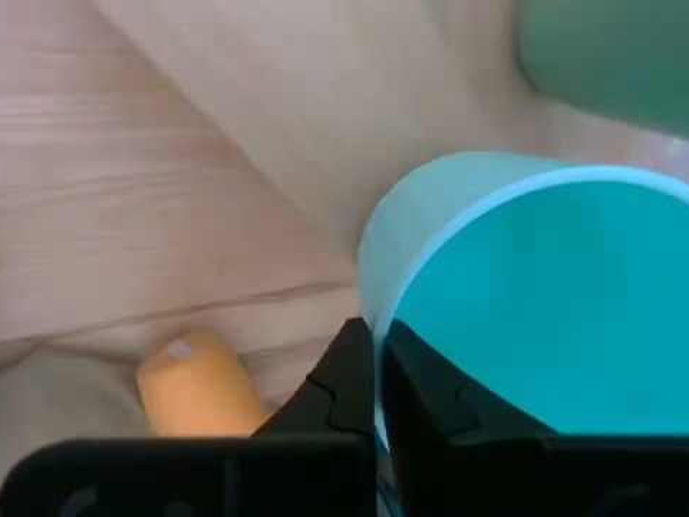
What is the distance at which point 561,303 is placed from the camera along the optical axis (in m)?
0.155

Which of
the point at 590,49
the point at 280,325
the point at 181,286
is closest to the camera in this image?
the point at 590,49

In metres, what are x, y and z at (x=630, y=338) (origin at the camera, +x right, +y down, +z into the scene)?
(0.082, 0.023, 0.135)

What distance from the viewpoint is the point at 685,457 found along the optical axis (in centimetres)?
3.6

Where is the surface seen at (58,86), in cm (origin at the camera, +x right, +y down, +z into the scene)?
(-15.1, -9.0, 23.8)

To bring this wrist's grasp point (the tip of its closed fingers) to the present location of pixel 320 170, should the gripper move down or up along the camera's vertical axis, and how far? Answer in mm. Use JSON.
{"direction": "up", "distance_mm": 50}

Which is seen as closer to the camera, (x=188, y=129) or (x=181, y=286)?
(x=188, y=129)

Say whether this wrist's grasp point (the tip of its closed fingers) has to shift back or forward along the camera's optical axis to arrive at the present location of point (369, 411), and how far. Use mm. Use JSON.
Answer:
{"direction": "back", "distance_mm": 45}

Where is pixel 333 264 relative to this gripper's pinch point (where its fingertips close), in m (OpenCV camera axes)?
(-0.016, -0.015, 0.241)

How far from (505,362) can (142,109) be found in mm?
229

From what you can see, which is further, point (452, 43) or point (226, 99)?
point (452, 43)

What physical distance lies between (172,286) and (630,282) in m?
0.262

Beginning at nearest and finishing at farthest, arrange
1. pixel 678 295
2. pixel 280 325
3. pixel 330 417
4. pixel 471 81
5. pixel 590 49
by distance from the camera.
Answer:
pixel 330 417 → pixel 678 295 → pixel 590 49 → pixel 471 81 → pixel 280 325

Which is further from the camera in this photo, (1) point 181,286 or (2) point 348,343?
(1) point 181,286

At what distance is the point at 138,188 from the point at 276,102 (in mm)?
167

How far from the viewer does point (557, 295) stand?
0.157 metres

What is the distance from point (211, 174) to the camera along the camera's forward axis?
0.946 feet

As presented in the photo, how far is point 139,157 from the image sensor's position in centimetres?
26.8

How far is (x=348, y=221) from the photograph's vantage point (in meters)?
0.170

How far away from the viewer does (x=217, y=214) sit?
300mm

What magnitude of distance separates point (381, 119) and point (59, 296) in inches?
9.19

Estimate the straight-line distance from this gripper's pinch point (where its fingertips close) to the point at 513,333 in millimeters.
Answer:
77

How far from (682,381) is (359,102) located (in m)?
0.121

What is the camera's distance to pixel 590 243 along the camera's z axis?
0.459ft

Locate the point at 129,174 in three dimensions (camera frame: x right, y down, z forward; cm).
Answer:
(-12.6, -4.9, 26.9)

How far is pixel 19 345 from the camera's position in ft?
0.914

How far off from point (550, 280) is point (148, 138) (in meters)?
0.226
